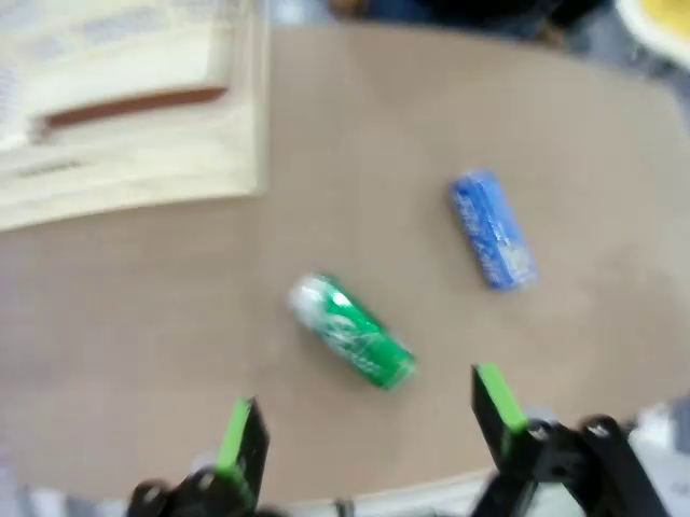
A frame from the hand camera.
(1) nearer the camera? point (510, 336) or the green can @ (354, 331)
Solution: the green can @ (354, 331)
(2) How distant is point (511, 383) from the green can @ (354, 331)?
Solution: about 23.3 cm
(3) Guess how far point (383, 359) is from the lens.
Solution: about 35.3 cm
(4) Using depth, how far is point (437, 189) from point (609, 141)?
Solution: about 34.3 cm
